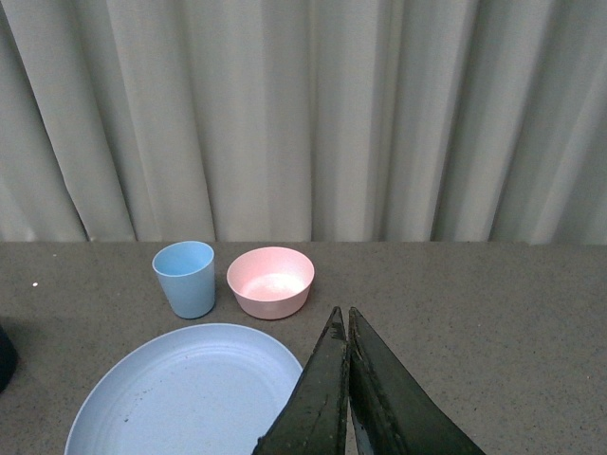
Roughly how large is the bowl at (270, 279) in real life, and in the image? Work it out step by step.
Real span: about 11.6 cm
Edge pixels: (228, 282), (310, 282)
Span in the image = 310 - 228 = 82 px
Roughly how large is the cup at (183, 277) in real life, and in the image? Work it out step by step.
Real span: about 10.4 cm
Edge pixels: (182, 242), (185, 318)
Span in the image = sqrt((185 - 182)^2 + (318 - 242)^2) = 76 px
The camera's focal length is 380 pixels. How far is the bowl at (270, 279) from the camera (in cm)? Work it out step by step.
Depth = focal length * real span / span in the image = 380 * 11.6 / 82 = 53.8 cm
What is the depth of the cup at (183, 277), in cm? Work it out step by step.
Depth = focal length * real span / span in the image = 380 * 10.4 / 76 = 52.0 cm
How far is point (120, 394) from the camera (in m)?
0.396
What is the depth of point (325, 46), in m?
0.536
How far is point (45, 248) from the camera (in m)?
0.665
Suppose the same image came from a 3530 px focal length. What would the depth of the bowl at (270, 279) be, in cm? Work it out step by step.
Depth = focal length * real span / span in the image = 3530 * 11.6 / 82 = 499.4 cm
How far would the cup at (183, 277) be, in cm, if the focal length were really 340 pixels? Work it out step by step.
Depth = focal length * real span / span in the image = 340 * 10.4 / 76 = 46.5 cm
